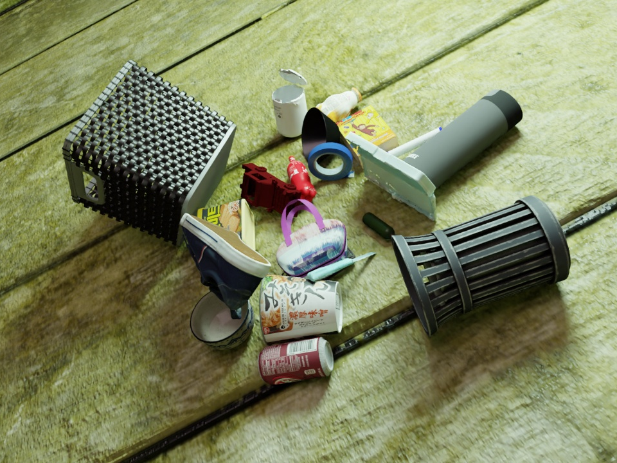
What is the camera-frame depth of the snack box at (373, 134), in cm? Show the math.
Edges: (355, 169), (399, 143)
True span across the line of sight ≈ 10.7 cm
Apparent span = √((399 − 355)² + (169 − 143)²) = 51 px
Focal length ≈ 590 px
Depth = focal length × true span / apparent span = 590 × 10.7 / 51 = 123.8 cm
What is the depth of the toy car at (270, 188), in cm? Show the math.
Edges: (243, 164), (299, 198)
True span across the line of sight ≈ 13.6 cm
Apparent span = √((299 − 243)² + (198 − 164)²) = 66 px
Depth = focal length × true span / apparent span = 590 × 13.6 / 66 = 121.6 cm
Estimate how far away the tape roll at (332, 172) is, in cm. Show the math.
Edges: (306, 160), (353, 160)
True span across the line of sight ≈ 9.5 cm
Apparent span = 353 − 306 = 47 px
Depth = focal length × true span / apparent span = 590 × 9.5 / 47 = 119.3 cm
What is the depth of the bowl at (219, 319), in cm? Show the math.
Edges: (189, 319), (253, 319)
True span across the line of sight ≈ 11.6 cm
Apparent span = 253 − 189 = 64 px
Depth = focal length × true span / apparent span = 590 × 11.6 / 64 = 106.9 cm
